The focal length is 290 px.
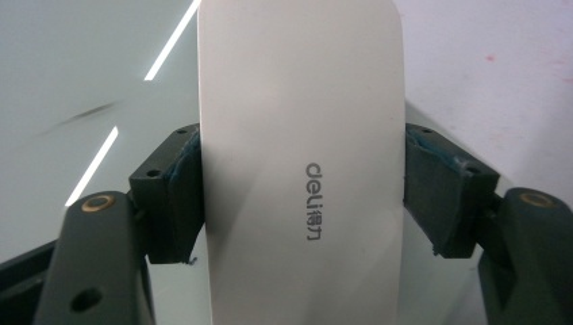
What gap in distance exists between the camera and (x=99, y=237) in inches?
2.43

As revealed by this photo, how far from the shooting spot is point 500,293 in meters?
0.065

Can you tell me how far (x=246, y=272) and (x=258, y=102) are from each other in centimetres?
5.8

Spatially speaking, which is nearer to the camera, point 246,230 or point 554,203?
point 554,203

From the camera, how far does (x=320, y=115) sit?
9.7 cm

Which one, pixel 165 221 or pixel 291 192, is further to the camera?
pixel 291 192

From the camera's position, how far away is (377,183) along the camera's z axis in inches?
3.96

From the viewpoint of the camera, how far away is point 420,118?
0.203 m

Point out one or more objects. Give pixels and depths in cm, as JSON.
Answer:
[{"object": "eraser", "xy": [302, 163], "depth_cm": 9.7}]

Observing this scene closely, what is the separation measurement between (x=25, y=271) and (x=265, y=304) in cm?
6.8

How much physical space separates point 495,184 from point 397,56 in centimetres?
5.0

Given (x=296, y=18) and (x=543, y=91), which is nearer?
(x=296, y=18)

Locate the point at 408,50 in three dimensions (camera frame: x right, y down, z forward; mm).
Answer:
(100, -92, 240)

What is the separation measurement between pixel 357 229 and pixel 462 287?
0.081 meters

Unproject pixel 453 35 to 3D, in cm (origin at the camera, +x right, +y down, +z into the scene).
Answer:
(12.3, -9.3, 21.5)

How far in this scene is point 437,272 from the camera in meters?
0.139

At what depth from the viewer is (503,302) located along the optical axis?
0.064 meters

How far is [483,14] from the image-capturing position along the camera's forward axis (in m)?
0.205
